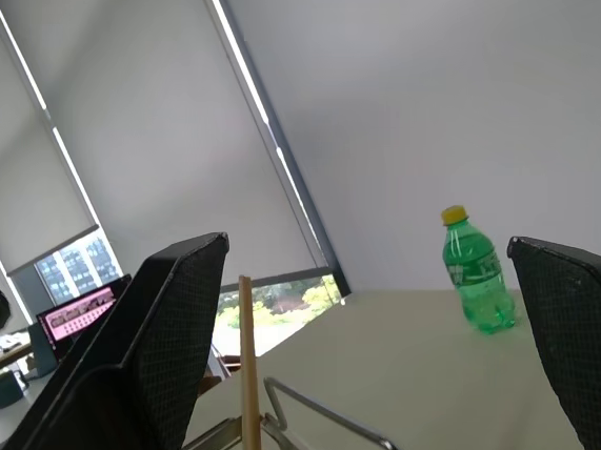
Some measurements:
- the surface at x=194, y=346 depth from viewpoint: 3 in
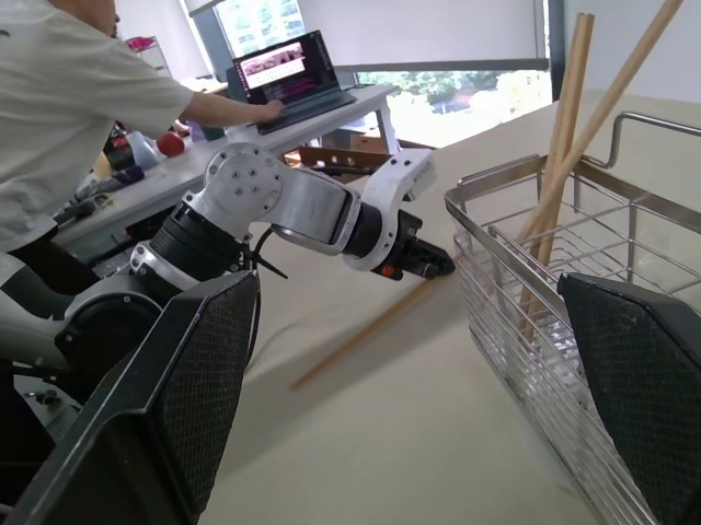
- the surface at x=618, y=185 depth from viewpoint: 10 in
